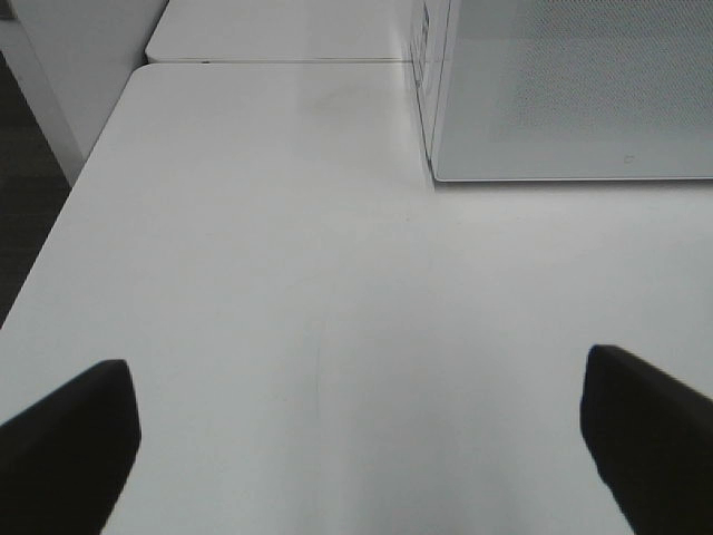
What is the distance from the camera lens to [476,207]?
0.523 metres

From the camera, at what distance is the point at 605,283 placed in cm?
46.2

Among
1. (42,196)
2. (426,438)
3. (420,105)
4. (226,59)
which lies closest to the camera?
(426,438)

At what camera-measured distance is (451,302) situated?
451 millimetres

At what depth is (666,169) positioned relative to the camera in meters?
0.525

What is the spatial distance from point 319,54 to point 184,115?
19.8 centimetres

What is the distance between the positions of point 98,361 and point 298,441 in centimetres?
16.6

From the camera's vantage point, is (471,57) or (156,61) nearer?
(471,57)

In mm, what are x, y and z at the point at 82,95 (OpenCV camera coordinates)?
(-280, -152, 572)

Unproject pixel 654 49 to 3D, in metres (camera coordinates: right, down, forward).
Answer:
(0.233, -0.150, 0.432)

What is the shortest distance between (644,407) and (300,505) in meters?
0.294

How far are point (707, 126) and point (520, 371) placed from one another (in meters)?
0.284

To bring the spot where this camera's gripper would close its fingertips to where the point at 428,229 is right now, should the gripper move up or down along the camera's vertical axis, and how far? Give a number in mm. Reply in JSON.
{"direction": "up", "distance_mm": 45}

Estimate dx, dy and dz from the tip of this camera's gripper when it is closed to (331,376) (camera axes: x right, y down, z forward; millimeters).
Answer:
(-17, 66, 285)

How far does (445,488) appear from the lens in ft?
1.153

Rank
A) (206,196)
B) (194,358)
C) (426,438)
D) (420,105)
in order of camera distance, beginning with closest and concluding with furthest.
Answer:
(426,438), (194,358), (206,196), (420,105)

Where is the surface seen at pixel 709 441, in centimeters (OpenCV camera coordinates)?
(5.3, 2.9, 8.2)

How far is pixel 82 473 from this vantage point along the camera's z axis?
0.099 m

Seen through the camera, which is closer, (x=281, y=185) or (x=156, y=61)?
(x=281, y=185)

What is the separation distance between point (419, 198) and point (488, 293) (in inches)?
4.91

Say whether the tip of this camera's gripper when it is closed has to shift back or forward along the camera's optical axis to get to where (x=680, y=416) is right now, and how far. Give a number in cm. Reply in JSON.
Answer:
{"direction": "back", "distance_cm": 3.2}

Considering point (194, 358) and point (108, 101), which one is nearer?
point (194, 358)

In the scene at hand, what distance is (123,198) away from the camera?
536 millimetres

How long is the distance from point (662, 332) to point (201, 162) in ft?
1.474

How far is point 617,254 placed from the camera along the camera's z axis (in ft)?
1.583

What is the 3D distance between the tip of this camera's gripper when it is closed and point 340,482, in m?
0.264

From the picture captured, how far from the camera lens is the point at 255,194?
0.540 m
